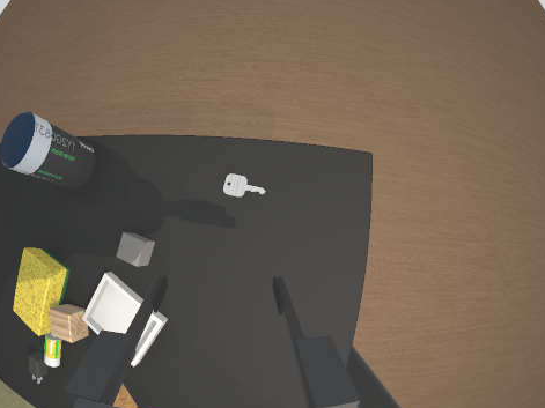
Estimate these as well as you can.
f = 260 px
What is the distance between the camera and the sponge near (39, 288)?
[a] 0.082 m
[b] 0.369 m
[c] 0.136 m
[d] 0.224 m
-> d
What is the distance between the camera and the cube near (135, 249)?
[a] 0.243 m
[b] 0.430 m
-> a
What is the distance between the camera and the can near (46, 151)?
[a] 0.196 m
[b] 0.302 m
-> a
What is the distance between the camera and pixel (372, 44)?
[a] 2.252 m
[b] 1.362 m
[c] 0.824 m
[d] 0.498 m
-> b
